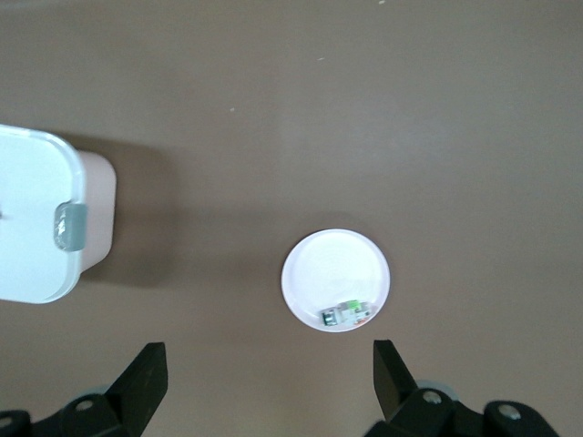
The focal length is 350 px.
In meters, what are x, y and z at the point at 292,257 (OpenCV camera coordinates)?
(-0.001, 0.064, 0.611)

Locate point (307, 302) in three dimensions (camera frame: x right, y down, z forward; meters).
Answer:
(0.025, 0.147, 0.626)

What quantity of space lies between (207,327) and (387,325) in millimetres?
327

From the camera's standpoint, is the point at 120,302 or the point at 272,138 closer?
the point at 272,138

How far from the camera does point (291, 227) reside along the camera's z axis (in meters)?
0.614

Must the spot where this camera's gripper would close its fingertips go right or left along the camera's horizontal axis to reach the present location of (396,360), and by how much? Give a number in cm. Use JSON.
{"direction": "right", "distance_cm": 4.9}

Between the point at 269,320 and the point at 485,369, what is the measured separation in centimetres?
40.1

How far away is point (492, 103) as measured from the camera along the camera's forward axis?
571mm

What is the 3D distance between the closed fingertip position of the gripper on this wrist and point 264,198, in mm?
458

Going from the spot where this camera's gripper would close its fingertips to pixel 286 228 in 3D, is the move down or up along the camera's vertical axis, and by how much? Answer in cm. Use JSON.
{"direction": "up", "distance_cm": 4.6}

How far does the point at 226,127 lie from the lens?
23.43 inches

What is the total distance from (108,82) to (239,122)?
0.762ft

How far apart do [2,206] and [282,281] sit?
0.419 meters

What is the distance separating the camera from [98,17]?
0.580 m

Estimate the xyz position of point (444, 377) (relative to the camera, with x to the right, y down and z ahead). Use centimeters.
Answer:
(27.6, 28.7, 63.8)

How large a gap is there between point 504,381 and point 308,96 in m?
0.616

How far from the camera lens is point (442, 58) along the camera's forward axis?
22.26 inches

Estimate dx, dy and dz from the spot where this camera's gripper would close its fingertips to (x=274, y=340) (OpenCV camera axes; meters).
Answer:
(-0.024, 0.160, 0.479)

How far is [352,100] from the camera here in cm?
58.0

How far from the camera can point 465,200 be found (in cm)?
59.5

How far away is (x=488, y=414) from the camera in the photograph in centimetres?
9.6

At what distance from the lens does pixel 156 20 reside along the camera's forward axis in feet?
1.891

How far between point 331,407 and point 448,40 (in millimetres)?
671

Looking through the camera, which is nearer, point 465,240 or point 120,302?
point 465,240

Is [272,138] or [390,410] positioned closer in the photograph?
[390,410]
